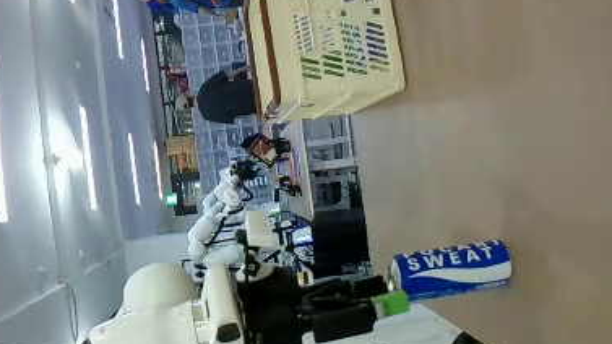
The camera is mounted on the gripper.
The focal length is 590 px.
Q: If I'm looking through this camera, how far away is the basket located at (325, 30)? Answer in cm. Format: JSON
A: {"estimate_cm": 80.8}
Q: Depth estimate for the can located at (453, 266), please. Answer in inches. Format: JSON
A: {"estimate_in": 21.9}
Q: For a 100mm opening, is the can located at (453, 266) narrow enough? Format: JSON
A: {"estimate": true}
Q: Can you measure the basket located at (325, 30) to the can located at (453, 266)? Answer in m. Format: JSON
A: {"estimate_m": 0.422}
